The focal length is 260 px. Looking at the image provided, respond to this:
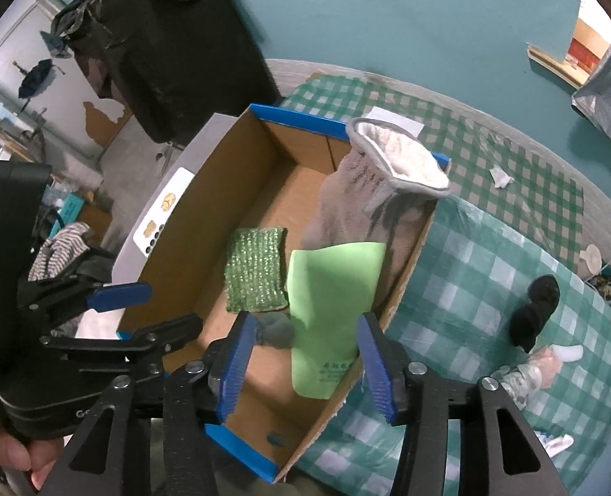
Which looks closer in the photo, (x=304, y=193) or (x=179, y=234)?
(x=179, y=234)

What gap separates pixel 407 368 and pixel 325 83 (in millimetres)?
1025

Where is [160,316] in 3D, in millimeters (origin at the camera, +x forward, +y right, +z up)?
(273, -179, -84)

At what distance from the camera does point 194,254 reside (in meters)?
0.293

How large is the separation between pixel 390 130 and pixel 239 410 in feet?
1.004

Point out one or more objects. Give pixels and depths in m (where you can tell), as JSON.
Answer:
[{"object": "pale patterned cloth", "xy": [532, 374]}, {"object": "grey sock-like cloth", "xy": [357, 193], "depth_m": 0.185}, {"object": "green checked tablecloth", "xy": [482, 276], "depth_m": 0.247}, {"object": "light green sheet", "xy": [330, 301], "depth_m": 0.245}, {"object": "open cardboard box", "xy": [403, 285], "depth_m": 0.165}, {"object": "black rolled sock", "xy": [534, 314]}]

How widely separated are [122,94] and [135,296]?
0.968 metres

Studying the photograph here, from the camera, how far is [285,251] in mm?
315

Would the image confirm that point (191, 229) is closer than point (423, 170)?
No

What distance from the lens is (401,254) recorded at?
0.200 metres

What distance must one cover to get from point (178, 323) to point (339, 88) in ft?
3.162

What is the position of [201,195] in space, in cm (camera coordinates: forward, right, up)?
(26.6, -11.6, 5.9)

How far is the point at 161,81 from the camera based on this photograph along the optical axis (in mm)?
646

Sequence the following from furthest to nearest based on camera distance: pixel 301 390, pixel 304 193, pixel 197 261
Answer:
pixel 304 193
pixel 197 261
pixel 301 390

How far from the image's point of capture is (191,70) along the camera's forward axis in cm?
71.1

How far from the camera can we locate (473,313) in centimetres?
23.9

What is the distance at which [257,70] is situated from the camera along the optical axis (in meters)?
0.954

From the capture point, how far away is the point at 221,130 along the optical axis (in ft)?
1.379
